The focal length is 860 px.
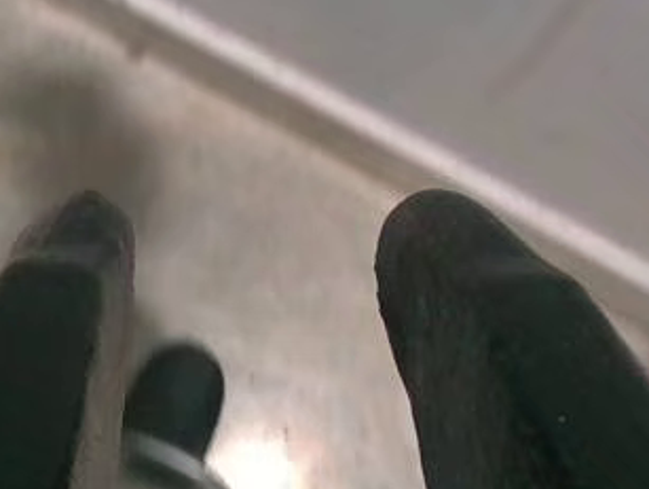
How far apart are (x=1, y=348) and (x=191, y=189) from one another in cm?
59.5

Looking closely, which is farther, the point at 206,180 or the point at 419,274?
the point at 206,180

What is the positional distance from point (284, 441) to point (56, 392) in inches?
23.87

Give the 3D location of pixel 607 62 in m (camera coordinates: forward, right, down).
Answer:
(0.395, 0.122, -0.080)

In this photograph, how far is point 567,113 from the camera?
0.457 meters

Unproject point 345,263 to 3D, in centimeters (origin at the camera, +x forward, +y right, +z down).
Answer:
(66.6, 1.4, 1.5)

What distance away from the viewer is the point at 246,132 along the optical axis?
662mm

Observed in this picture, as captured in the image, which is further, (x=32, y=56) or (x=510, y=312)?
(x=32, y=56)

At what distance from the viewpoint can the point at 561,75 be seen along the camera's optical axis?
42.3 cm

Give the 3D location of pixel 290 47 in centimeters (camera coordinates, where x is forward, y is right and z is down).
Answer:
(54.2, -2.2, -12.5)

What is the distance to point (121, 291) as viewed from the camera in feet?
0.271

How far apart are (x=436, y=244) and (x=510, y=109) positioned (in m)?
0.405

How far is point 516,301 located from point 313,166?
59.6cm

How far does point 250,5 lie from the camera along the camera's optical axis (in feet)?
1.675

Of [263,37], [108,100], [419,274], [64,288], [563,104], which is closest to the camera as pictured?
[64,288]

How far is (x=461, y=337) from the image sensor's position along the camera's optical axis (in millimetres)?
79

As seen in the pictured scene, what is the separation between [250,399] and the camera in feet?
2.111

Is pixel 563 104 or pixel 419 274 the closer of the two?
pixel 419 274

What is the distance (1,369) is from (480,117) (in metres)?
0.469

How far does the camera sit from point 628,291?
2.102 ft

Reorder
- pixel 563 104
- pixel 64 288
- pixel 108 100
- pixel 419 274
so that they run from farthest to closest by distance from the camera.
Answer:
pixel 108 100, pixel 563 104, pixel 419 274, pixel 64 288

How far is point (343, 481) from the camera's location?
65.2cm

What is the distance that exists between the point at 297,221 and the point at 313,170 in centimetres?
4.2
